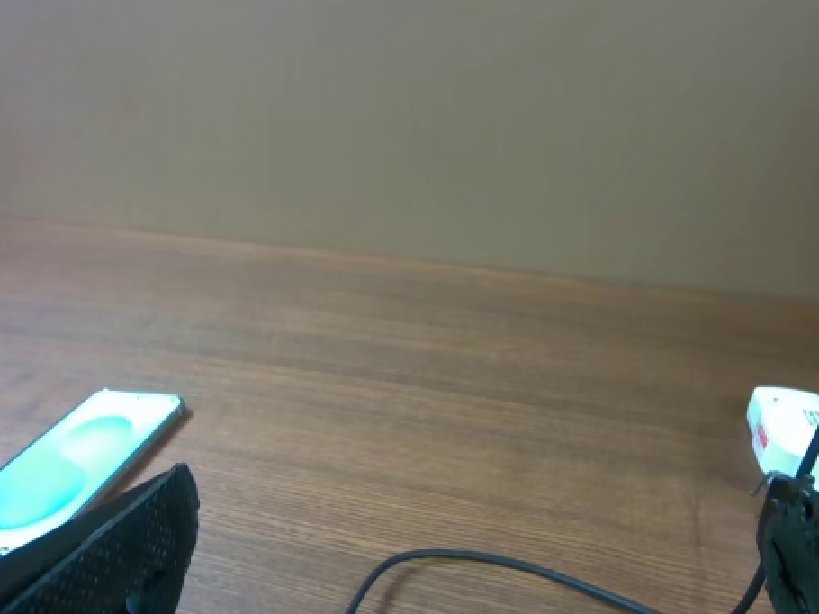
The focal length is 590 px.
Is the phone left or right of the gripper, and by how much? left 243 millimeters
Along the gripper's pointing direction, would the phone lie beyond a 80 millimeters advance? yes
